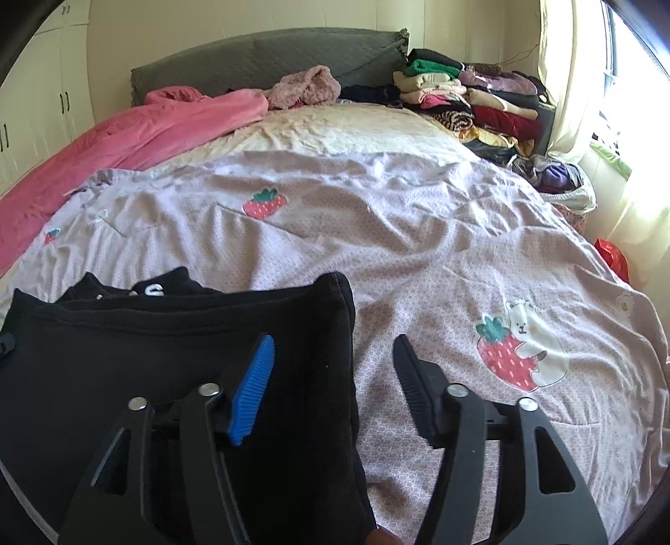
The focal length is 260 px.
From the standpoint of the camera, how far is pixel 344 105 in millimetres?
1156

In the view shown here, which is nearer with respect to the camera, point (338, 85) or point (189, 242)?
point (189, 242)

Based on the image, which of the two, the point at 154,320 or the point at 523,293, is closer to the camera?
the point at 154,320

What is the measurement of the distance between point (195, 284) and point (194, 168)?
12.37 inches

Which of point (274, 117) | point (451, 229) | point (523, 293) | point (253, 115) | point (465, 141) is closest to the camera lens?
point (523, 293)

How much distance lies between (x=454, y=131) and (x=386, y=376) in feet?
4.54

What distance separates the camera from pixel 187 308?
0.16 m

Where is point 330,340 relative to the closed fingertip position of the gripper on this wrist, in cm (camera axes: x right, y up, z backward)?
(-0.3, 0.2, -0.4)

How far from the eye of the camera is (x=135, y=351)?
0.435ft

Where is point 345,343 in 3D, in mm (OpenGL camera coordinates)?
(6, -35, -131)

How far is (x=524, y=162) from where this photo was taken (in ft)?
3.38

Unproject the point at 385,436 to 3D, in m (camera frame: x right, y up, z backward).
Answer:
(0.030, -0.091, -0.123)

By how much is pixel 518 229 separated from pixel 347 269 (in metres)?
0.21

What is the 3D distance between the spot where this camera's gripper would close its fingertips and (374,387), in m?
0.04

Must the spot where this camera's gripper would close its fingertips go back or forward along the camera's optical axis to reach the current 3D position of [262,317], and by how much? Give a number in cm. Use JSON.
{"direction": "forward", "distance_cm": 2.9}

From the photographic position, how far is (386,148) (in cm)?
55.1

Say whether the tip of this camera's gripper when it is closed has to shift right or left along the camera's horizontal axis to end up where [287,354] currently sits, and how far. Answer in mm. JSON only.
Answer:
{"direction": "left", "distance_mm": 28}

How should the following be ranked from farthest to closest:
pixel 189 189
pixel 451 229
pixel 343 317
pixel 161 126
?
pixel 161 126, pixel 189 189, pixel 451 229, pixel 343 317

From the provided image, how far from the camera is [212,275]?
0.712ft

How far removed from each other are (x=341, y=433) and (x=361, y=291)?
117 mm

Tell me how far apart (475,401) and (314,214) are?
23.4 centimetres

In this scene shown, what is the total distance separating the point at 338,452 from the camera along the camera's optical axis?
0.09m

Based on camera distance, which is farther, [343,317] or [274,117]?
[274,117]

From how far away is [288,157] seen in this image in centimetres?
39.0

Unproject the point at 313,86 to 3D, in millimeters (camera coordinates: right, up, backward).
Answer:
(-111, 1065, -1165)

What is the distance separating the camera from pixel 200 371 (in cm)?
13.1
